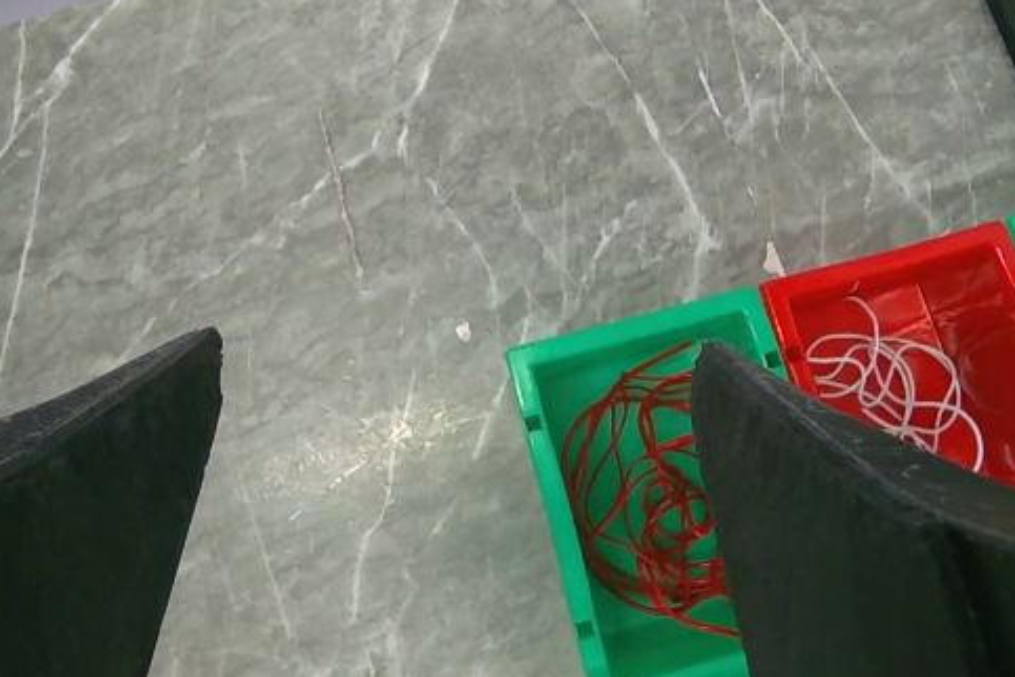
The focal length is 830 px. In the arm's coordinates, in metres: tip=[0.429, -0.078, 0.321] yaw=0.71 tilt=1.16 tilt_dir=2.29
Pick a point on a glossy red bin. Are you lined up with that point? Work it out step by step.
Glossy red bin: at (959, 293)
Where the gripper would land if lowered vertically: (496, 443)
Offset right in the image ≈ 0.235 m
Offset up in the image ≈ 0.072 m
Image right, in the arm's axes = (cos(yaw), sin(yaw)) = (cos(0.71), sin(0.71)) = (0.758, 0.652)
Image up, in the arm's axes = (-sin(yaw), cos(yaw)) = (-0.652, 0.758)
Move = offset right * image right + offset up * image up = 0.235 * (0.758, 0.652) + 0.072 * (-0.652, 0.758) = (0.131, 0.208) m
Target = tip + move = (0.429, -0.078) + (0.131, 0.208) = (0.560, 0.130) m
Distance to move = sqrt(0.131^2 + 0.208^2) = 0.246 m
Lined up (within 0.02 m)? 0.246 >= 0.02, so no
